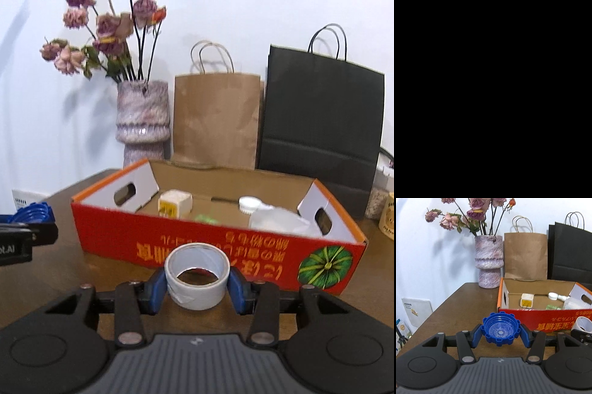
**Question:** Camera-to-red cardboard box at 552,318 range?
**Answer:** 22.5 cm

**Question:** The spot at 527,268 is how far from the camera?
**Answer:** 50.4 cm

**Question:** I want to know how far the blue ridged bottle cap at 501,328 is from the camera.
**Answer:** 15.4 cm

